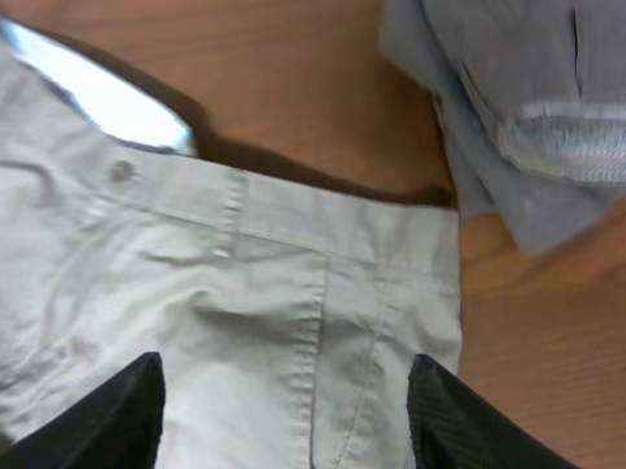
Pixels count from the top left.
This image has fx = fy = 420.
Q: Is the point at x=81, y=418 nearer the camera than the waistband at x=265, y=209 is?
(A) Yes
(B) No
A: (A)
